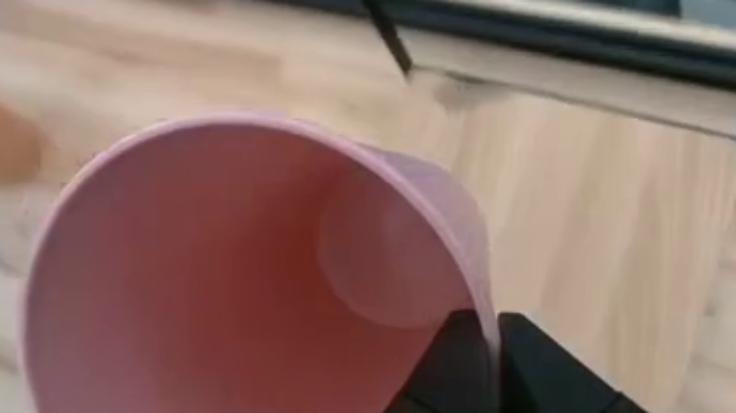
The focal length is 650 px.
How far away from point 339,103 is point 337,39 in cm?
5.1

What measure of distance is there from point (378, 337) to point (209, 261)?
0.186 ft

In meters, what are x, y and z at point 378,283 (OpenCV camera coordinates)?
(0.004, 0.023, 0.192)

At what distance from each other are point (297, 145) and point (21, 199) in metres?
0.458

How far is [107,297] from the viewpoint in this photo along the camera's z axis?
12.6cm

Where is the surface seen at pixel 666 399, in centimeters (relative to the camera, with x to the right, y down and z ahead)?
(14.6, 9.5, 29.9)

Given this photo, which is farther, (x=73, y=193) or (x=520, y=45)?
(x=520, y=45)

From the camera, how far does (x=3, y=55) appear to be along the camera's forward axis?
1.936 ft

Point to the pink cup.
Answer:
[247, 303]

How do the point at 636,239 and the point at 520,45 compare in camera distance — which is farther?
the point at 520,45

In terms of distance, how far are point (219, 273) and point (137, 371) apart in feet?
0.104

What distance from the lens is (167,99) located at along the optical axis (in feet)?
1.692

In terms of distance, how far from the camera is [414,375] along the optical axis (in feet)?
0.258

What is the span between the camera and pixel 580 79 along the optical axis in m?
0.405

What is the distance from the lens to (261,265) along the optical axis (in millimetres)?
170

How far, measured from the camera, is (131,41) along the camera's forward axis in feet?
1.788

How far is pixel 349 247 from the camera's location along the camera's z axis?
0.630ft

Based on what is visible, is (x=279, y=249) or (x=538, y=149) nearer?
(x=279, y=249)
